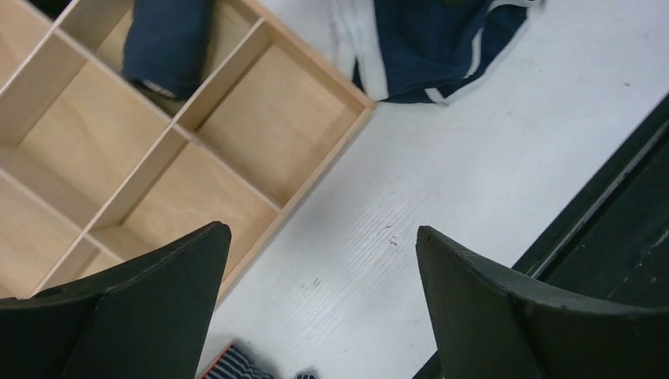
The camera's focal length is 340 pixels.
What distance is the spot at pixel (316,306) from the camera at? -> 13.0 inches.
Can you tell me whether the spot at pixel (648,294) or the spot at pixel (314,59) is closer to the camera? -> The spot at pixel (314,59).
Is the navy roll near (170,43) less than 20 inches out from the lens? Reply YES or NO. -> YES.
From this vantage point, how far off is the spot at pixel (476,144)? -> 12.9 inches.
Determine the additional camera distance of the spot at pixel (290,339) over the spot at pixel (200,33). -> 2.4 inches.
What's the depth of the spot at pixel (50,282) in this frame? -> 10.7 inches.
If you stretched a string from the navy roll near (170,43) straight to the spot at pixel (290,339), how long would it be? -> 11.0 inches.
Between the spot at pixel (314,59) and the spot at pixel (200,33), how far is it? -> 3.7 inches.
